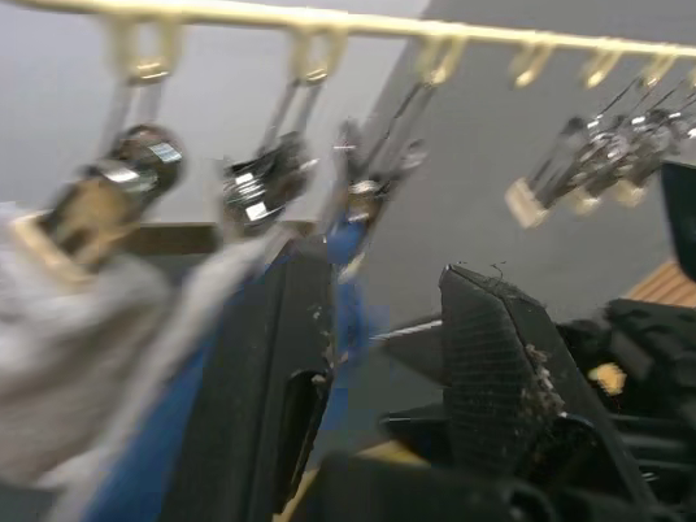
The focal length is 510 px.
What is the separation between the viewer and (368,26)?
139mm

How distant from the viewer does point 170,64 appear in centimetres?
12.7

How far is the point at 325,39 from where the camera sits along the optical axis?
13.9cm

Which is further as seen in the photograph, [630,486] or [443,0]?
[443,0]

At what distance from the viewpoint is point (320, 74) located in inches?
6.07

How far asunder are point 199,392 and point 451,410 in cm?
4.4

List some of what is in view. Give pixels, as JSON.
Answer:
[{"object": "light grey sock", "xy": [22, 347]}]

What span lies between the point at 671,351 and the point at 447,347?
84 mm

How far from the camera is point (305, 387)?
68mm

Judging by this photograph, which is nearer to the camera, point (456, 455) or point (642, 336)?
point (456, 455)

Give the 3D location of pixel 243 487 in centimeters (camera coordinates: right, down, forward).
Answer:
(-1.1, 2.4, 5.6)

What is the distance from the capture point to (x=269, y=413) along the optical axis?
6.2cm

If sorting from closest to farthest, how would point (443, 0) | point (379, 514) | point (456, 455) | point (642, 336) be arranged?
point (379, 514)
point (456, 455)
point (642, 336)
point (443, 0)

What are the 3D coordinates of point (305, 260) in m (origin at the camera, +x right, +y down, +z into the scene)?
(-0.007, 0.000, 0.088)

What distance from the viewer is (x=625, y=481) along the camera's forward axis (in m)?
0.063

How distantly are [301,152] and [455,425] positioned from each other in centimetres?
9.1

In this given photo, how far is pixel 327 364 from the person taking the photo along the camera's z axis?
70 millimetres

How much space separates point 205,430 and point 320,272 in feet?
0.107
